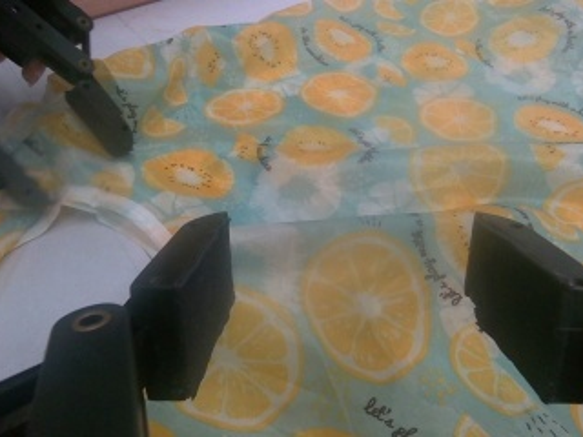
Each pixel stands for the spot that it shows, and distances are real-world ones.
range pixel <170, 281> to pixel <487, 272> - 70mm
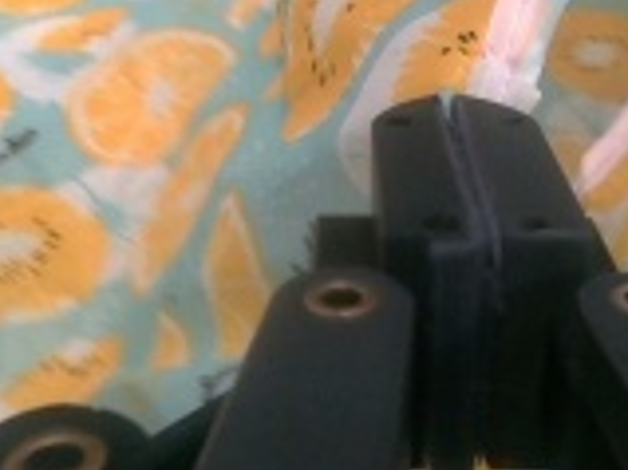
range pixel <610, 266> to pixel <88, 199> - 186mm
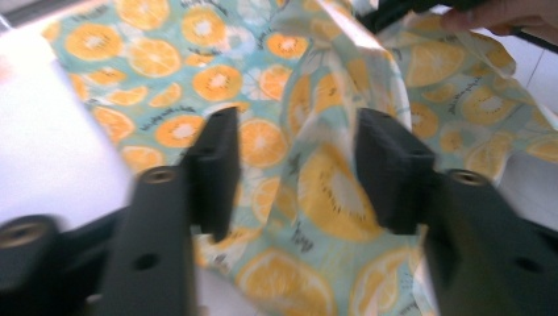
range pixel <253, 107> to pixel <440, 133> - 174mm
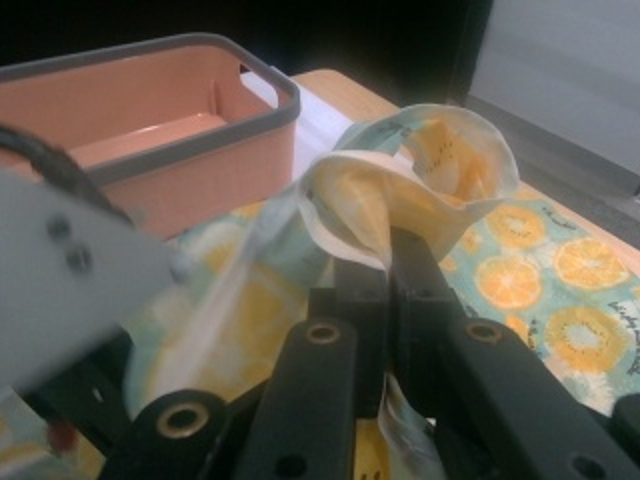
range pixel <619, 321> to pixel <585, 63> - 1493mm
